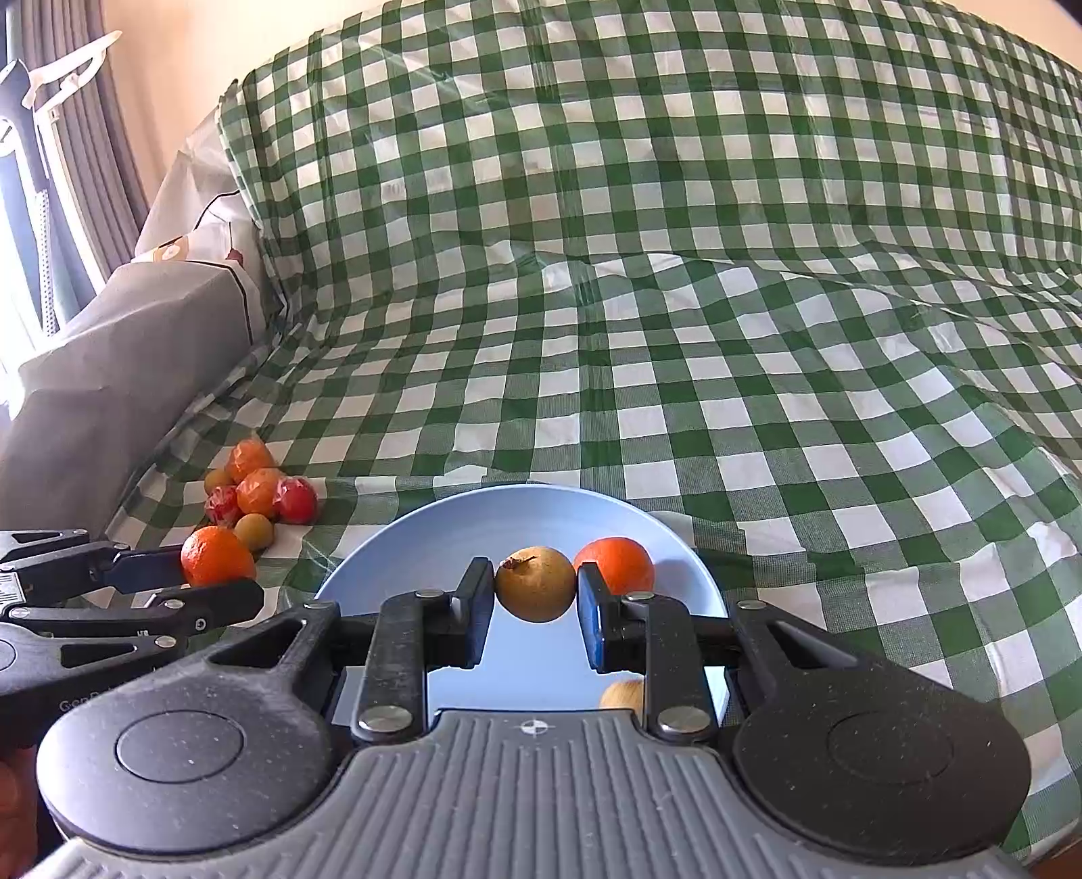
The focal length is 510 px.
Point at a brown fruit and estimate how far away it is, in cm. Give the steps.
Position in the image: (535, 578)
Edge pixels: (535, 546), (535, 622)
Size in pixels = 622 - 546 = 76 px
Actual size ≈ 2.3 cm
Distance = focal length × actual size / size in pixels = 510 × 2.3 / 76 = 15.4 cm
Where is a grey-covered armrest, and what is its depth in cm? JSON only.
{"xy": [167, 330], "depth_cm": 40.3}
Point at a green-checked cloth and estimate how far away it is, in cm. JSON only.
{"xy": [745, 270], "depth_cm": 45.5}
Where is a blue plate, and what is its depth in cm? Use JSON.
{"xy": [535, 667], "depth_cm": 22.3}
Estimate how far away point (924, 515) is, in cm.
24.1
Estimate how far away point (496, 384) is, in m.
0.425
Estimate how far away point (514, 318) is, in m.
0.516
